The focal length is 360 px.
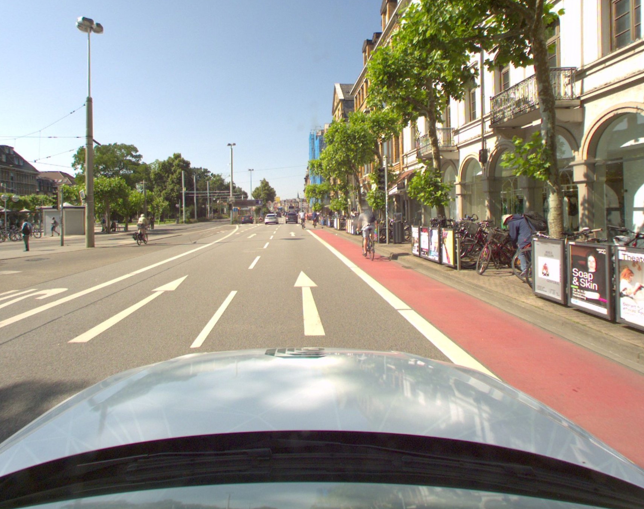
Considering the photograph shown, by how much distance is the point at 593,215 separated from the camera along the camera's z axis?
36.7ft

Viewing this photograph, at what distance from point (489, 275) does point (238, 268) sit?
249 inches

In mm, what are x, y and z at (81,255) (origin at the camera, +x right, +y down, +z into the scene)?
(-10471, 81, 14942)

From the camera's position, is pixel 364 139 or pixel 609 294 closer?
pixel 609 294

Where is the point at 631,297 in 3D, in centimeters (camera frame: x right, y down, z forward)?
(359, 47, 470)

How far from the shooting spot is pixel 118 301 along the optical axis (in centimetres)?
648

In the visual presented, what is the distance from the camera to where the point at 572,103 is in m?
10.7

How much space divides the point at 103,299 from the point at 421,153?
17629 mm

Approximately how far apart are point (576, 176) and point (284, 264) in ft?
29.5

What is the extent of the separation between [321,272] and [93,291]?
203 inches

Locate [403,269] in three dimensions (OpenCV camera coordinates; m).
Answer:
(2.10, 0.36, 10.10)

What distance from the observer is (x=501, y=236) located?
327 inches

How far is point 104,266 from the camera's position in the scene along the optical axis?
37.8 feet

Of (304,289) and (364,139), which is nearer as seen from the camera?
(304,289)

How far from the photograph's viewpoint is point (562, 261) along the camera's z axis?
567 centimetres

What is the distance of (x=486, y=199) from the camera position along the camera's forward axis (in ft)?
53.3

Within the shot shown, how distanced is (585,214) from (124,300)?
12.4 m

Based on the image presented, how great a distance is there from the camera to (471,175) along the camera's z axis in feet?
60.0

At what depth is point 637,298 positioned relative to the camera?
4655 millimetres

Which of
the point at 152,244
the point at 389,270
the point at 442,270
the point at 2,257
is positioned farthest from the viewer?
the point at 152,244

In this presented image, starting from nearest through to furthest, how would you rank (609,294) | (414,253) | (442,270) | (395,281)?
(609,294), (395,281), (442,270), (414,253)

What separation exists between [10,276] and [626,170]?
18.1m
